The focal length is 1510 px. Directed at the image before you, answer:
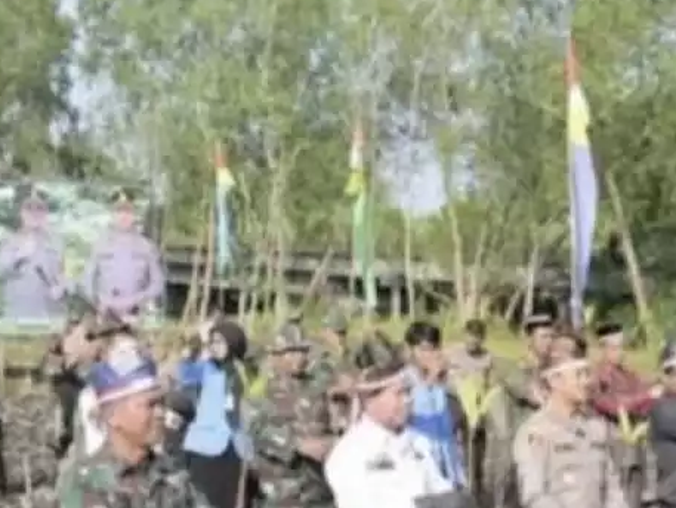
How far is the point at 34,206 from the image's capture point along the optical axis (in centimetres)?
1857

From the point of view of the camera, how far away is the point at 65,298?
18.4m

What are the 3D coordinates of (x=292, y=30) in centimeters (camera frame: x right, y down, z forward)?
(-93, -439, 3039)

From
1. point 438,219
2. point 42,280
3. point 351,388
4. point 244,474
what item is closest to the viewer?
point 351,388

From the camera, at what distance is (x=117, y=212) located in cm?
1889

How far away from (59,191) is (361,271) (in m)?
9.55

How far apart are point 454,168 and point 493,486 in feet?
58.3

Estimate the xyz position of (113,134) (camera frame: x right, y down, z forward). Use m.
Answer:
(-5.33, -2.82, 35.85)

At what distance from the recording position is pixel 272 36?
30325 mm

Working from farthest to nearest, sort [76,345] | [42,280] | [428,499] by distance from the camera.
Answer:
[42,280] → [76,345] → [428,499]

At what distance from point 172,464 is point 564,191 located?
24817 mm

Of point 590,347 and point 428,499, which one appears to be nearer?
point 428,499

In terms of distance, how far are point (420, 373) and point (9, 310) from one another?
1042 cm

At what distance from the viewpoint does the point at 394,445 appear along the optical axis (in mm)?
5992

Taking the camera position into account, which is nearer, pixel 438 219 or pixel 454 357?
pixel 454 357

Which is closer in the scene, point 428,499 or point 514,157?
point 428,499

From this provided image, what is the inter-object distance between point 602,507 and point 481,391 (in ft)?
16.3

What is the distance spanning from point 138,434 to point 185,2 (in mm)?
27307

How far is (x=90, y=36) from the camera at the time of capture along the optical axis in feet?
118

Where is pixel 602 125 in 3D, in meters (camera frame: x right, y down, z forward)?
(4.58, -2.21, 26.91)

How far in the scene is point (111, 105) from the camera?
35563mm

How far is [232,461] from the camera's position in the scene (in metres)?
9.50

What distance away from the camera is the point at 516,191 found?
100 ft
